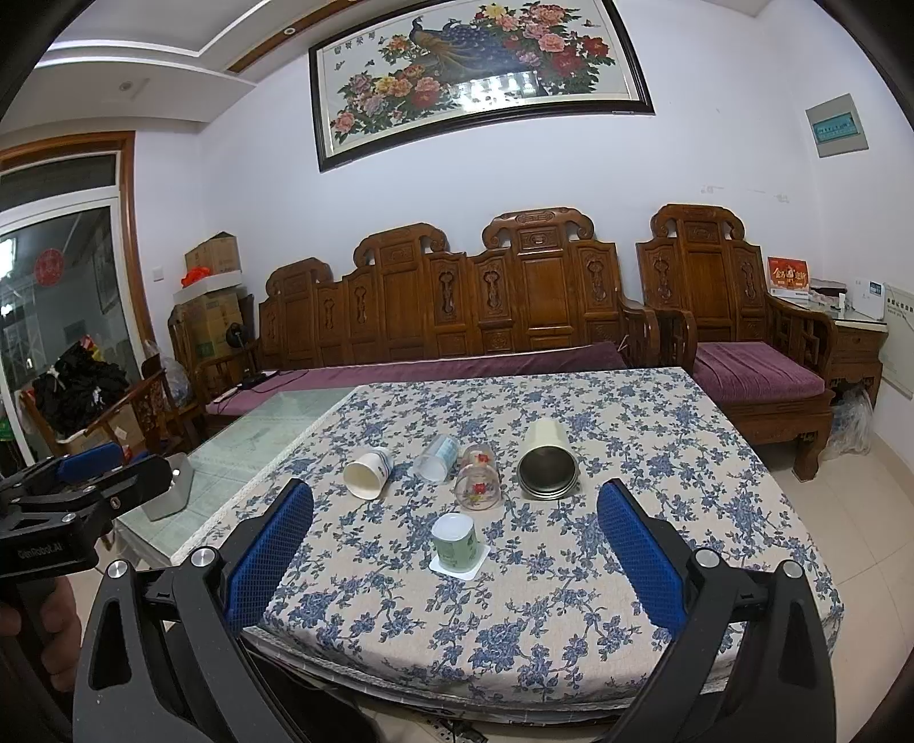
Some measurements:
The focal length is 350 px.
Give me the range from the camera to the small green cup at <456, 540>.
approx. 0.370 meters
Not the length, the width: how wide is the white paper cup at <367, 472>?
approx. 0.090 meters
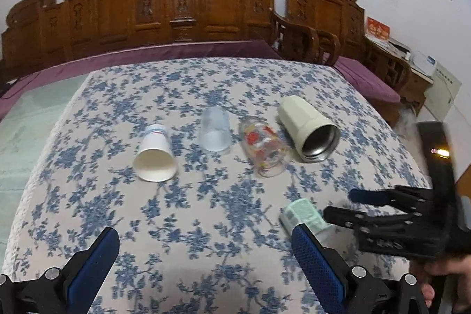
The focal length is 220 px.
Give me the range from the camera to the white paper cup at <156, 158>.
approx. 0.324 meters
